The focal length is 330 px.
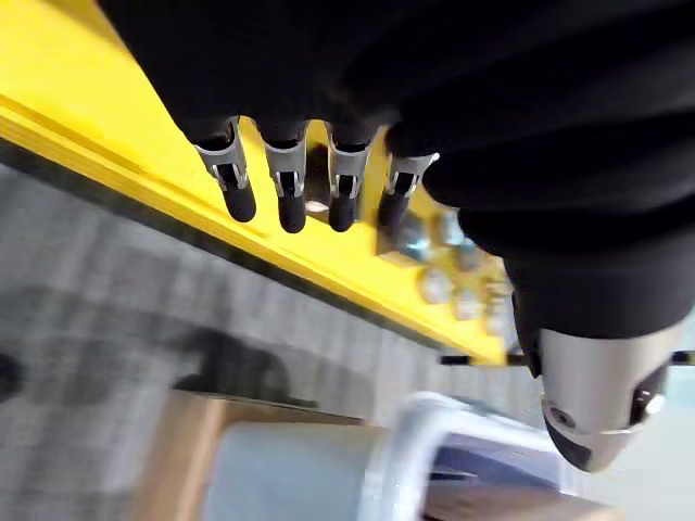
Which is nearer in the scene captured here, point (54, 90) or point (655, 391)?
point (655, 391)

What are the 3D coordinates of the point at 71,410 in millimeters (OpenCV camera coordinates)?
(-402, 197, 464)

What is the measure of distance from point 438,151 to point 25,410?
0.617m

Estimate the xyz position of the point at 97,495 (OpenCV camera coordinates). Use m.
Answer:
(-0.371, 0.323, 0.471)

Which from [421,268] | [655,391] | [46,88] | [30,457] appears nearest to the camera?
[655,391]

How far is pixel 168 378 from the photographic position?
561mm

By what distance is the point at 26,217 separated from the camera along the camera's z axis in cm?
46.0

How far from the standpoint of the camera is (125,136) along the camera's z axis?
0.372 m

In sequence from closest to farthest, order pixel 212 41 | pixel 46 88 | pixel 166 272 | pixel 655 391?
pixel 212 41 < pixel 655 391 < pixel 46 88 < pixel 166 272

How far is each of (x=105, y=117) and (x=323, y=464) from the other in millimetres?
417

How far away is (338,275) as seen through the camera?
0.596m

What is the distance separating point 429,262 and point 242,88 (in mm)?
754

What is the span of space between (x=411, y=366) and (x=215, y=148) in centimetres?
104.5

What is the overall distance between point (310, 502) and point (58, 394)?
17.09 inches

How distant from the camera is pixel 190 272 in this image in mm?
612

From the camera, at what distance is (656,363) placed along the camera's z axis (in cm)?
10.5

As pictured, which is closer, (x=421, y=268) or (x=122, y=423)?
(x=122, y=423)

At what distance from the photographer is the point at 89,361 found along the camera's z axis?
489 mm

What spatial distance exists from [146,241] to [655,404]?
2.149 feet

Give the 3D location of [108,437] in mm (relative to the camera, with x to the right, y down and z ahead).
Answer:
(-368, 249, 491)

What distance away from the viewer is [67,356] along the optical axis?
0.471 meters

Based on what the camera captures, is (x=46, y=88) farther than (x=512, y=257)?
Yes

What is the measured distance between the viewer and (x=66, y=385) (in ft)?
1.526
